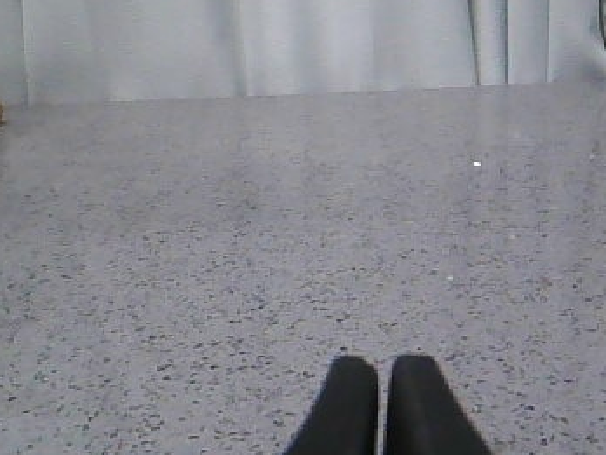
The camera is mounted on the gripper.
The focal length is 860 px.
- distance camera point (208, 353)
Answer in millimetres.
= 339
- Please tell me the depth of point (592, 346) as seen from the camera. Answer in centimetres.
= 31.7
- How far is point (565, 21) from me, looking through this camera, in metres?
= 0.663
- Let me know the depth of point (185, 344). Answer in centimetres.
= 34.8
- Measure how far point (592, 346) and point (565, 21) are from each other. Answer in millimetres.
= 416
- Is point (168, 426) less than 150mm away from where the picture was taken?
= No.
